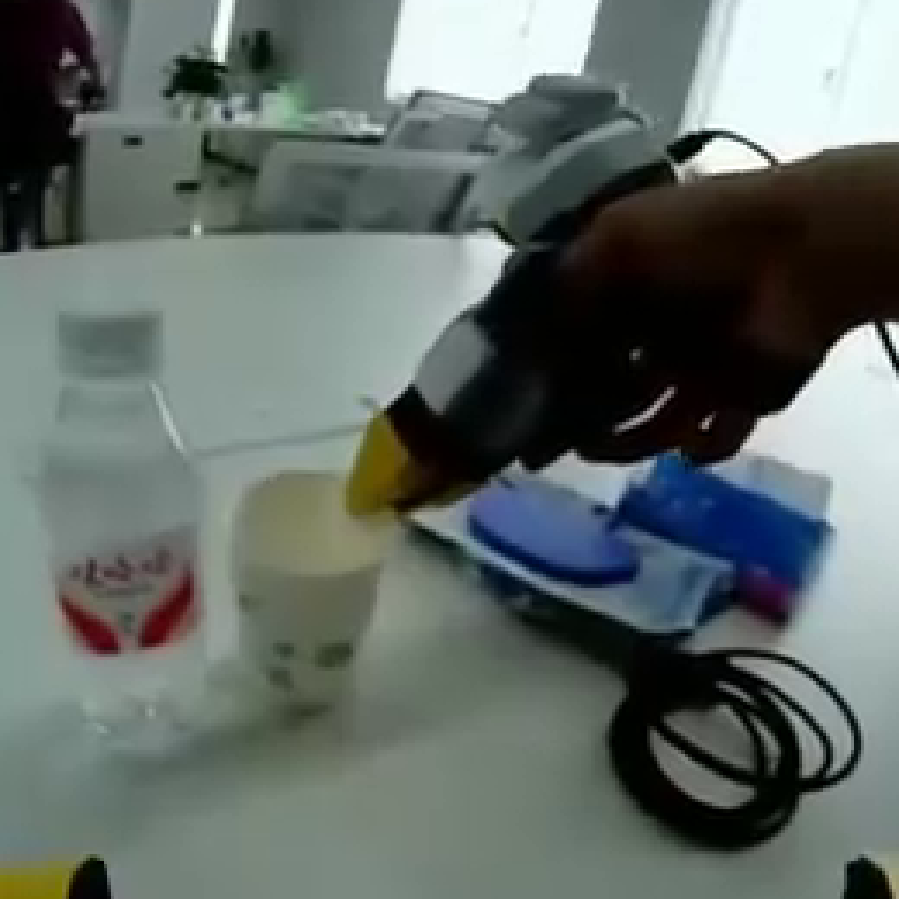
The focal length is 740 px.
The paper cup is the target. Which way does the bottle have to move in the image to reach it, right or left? right
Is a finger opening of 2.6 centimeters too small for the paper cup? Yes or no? yes
